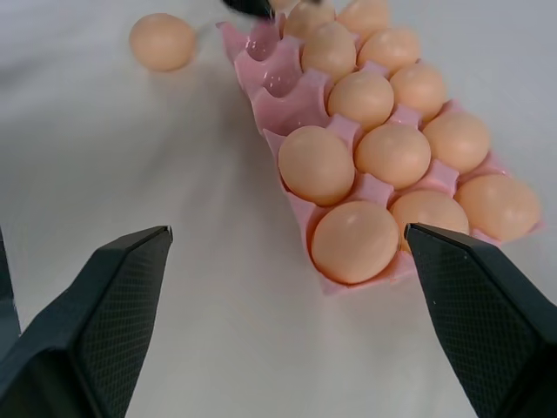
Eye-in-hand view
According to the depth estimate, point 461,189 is 20 cm from the camera.
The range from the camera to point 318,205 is 19 cm.
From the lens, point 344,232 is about 17 cm away.
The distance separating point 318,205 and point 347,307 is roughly 6 cm.
